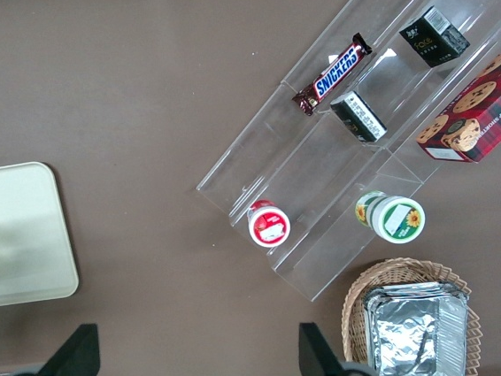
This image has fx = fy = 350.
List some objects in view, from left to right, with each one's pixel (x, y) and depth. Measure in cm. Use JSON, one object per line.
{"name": "chocolate candy bar", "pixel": [312, 95], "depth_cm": 50.3}
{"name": "small black box", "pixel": [355, 114], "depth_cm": 43.1}

